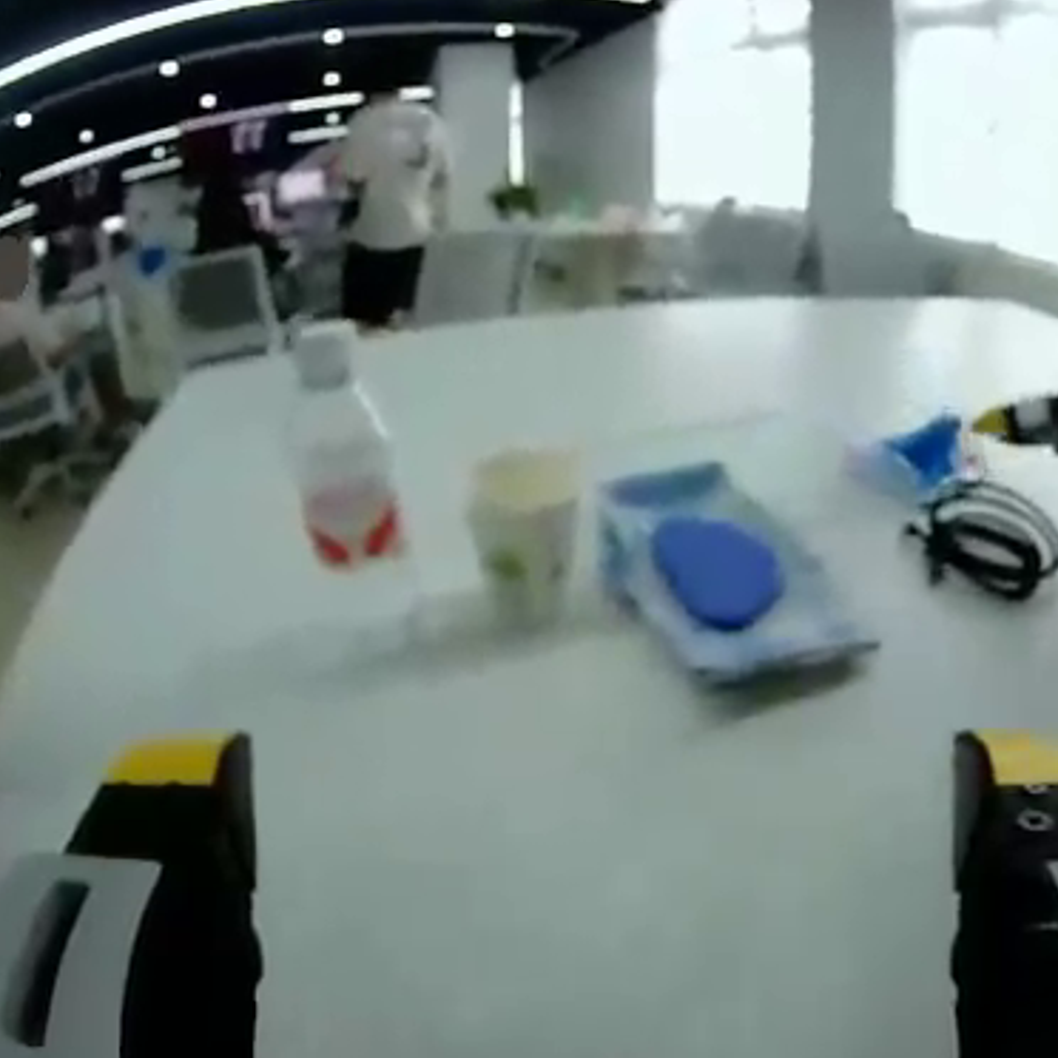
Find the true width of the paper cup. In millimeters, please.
To fit around the paper cup, the fingers should spread 54 mm.
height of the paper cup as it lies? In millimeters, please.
The paper cup rises 77 mm from the table.
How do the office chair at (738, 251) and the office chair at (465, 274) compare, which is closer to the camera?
Of the office chair at (738, 251) and the office chair at (465, 274), the camera is closer to the office chair at (465, 274).
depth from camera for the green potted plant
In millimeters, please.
The camera sees the green potted plant at a depth of 3321 mm.
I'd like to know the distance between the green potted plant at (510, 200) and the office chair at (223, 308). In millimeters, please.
Between the green potted plant at (510, 200) and the office chair at (223, 308), the distance is 2025 mm.
